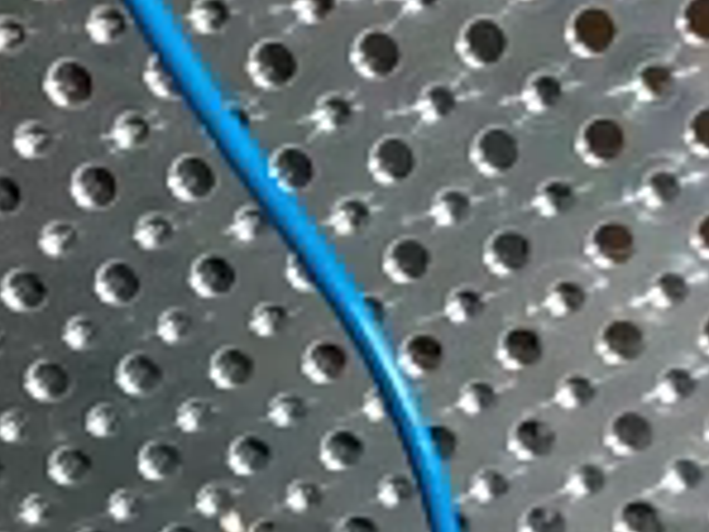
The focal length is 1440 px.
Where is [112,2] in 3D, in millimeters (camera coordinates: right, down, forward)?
(-44, -48, 280)

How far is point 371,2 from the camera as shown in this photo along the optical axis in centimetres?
27.0

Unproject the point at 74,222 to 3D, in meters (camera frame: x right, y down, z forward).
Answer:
(-0.055, -0.008, 0.295)

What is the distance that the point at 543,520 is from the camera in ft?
0.99

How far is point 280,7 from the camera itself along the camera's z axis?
0.898ft

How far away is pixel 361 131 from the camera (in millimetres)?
278

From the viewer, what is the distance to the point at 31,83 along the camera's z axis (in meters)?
0.29

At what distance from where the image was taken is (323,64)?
27.6cm

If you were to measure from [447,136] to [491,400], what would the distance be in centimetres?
5.6

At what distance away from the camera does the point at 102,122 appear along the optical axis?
0.29 m

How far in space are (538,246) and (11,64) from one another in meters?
0.11

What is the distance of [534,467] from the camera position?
29.3 centimetres

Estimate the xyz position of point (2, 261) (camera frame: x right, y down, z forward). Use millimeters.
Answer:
(-71, 0, 301)

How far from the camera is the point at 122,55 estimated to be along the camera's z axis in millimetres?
283

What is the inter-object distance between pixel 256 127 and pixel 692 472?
0.365 ft

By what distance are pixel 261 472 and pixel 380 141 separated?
7.7cm
